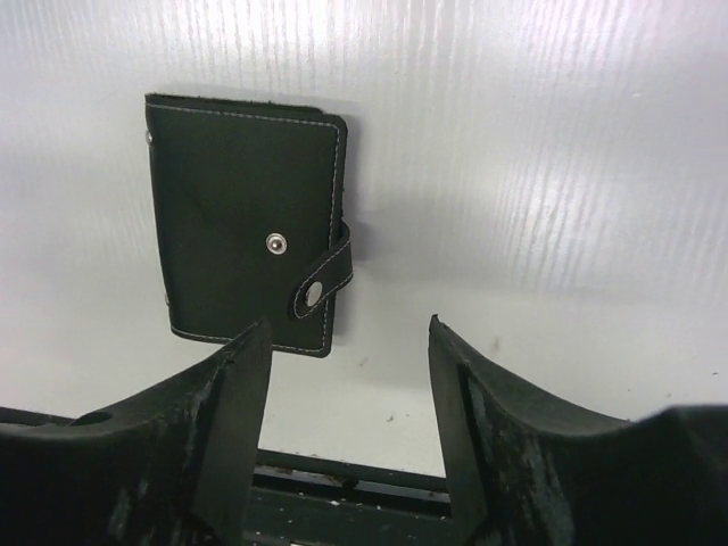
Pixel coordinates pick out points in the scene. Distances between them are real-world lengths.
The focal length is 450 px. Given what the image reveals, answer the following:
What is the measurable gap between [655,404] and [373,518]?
0.539 ft

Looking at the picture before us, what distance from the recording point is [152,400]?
8.5cm

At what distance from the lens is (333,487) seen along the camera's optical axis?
10.18 inches

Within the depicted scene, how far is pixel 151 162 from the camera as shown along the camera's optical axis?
0.179m

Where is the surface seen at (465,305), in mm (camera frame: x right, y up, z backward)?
(43, -13, -194)

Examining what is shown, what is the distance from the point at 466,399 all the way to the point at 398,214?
0.102 metres

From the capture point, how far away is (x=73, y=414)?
267 millimetres

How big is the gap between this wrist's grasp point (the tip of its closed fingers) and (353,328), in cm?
5.9

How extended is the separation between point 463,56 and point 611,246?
92mm

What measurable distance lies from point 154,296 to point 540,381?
189mm

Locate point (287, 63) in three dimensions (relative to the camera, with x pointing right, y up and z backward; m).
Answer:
(-0.030, 0.079, -0.165)

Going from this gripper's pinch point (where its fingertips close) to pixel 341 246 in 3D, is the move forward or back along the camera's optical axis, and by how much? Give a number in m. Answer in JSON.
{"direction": "forward", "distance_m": 0.021}

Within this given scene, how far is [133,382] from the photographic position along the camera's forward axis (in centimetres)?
24.6

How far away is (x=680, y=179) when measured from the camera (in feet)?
0.523

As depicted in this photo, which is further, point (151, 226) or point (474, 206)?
point (151, 226)

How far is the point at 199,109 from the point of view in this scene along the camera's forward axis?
0.545 ft

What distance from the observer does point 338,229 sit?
177 millimetres

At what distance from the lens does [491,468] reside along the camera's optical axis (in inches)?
3.03

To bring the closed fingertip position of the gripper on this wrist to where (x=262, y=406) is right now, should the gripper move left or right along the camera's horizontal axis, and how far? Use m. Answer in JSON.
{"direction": "left", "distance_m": 0.025}

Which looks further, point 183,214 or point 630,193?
point 183,214

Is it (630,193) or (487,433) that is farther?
(630,193)

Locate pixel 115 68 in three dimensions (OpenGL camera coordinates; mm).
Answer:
(-100, 82, -176)

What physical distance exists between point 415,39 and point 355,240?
0.079 metres

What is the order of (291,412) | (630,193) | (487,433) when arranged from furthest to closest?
(291,412) → (630,193) → (487,433)

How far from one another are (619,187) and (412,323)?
0.323 ft

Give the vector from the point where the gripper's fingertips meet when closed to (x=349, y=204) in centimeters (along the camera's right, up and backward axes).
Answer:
(-0.1, 4.9, -3.4)

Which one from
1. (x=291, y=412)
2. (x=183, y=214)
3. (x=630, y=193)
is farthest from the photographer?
(x=291, y=412)
